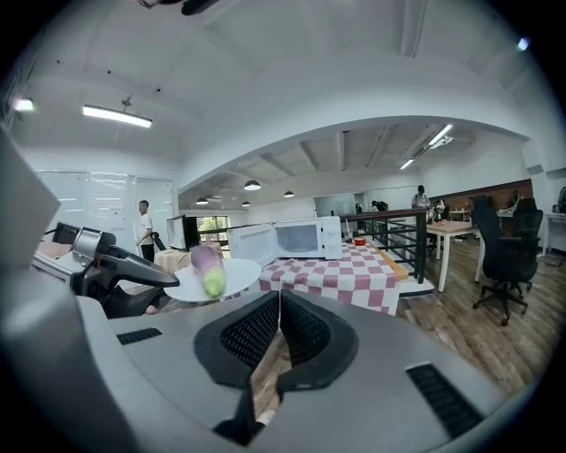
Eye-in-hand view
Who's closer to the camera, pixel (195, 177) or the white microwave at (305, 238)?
The white microwave at (305, 238)
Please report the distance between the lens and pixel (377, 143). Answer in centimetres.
359.6 centimetres
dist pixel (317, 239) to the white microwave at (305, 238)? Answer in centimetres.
7.7 centimetres
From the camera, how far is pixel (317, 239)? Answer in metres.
0.821 metres
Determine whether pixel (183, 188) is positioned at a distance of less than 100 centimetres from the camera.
No
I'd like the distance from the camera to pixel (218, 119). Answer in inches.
86.9 inches
